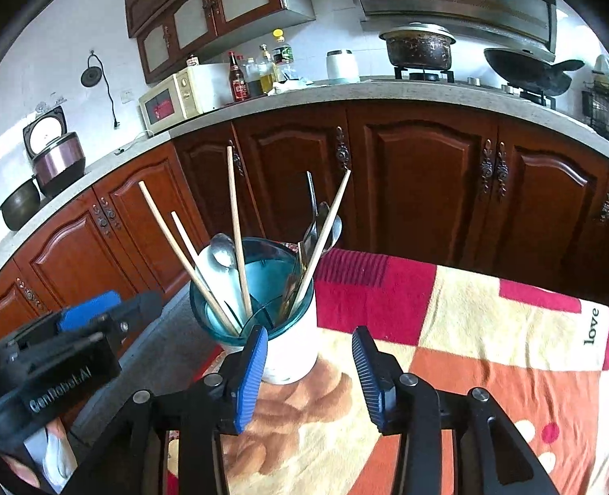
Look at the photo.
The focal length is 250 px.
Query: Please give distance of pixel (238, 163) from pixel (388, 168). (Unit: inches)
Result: 21 in
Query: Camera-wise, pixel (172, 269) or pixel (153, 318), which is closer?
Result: pixel (153, 318)
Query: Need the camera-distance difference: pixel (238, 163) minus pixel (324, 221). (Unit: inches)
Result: 26 in
